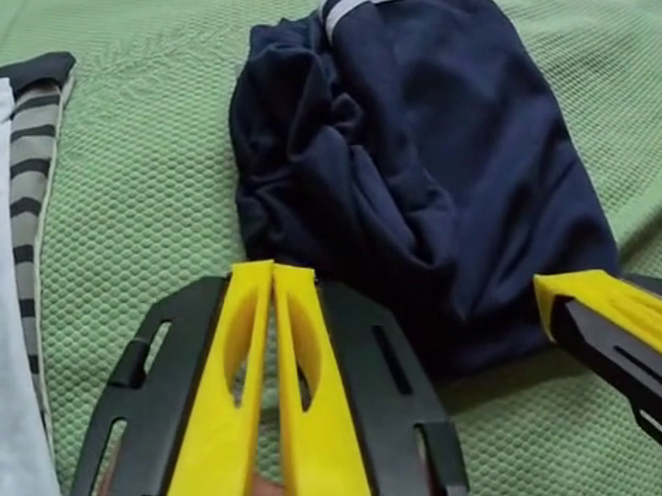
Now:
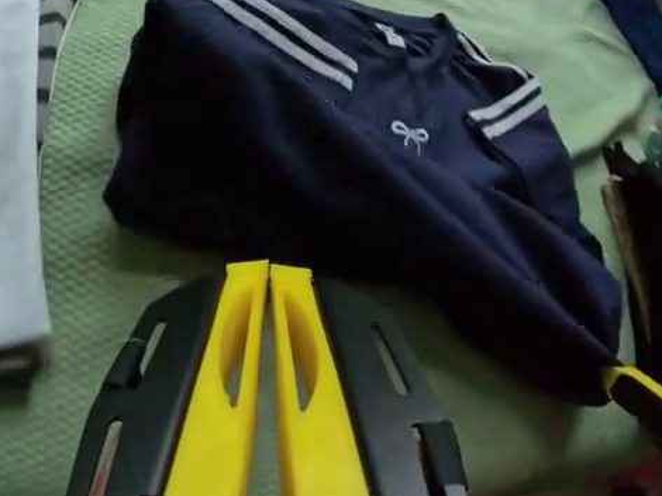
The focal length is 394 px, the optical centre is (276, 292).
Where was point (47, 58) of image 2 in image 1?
[25, 260]
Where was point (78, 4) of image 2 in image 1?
[52, 171]
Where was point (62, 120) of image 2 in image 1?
[54, 325]
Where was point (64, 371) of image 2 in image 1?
out of view
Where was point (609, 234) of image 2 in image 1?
out of view
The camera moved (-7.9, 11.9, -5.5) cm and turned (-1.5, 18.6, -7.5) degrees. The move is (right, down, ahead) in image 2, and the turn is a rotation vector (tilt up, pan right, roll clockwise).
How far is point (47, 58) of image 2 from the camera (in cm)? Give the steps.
In image 1: (25, 260)
Lens distortion: too large to triangulate
Estimated depth ≈ 23.7 cm
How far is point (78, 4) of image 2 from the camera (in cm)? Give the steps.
In image 1: (52, 171)
Lens distortion: too large to triangulate
Estimated depth ≈ 27.9 cm
